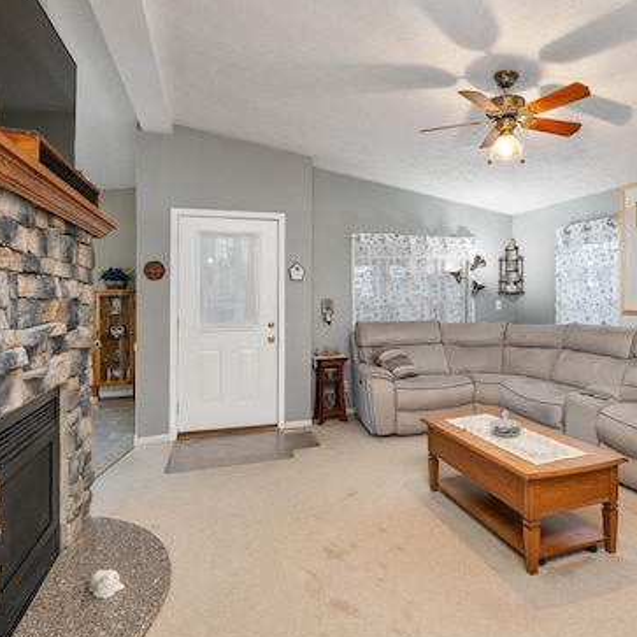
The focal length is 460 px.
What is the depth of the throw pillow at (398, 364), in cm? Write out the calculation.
Edge pixels: (383, 351), (413, 377)
Actual size ≈ 38.8 cm
Apparent size = sqrt((413 - 383)^2 + (377 - 351)^2) = 40 px
Distance = focal length * actual size / apparent size = 460 * 38.8 / 40 = 446.2 cm
